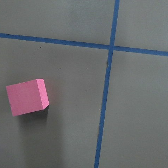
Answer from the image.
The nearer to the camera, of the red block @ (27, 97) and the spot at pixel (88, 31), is the red block @ (27, 97).
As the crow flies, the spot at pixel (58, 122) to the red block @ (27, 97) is 4.1 inches.
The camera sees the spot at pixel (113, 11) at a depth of 14.4 inches.
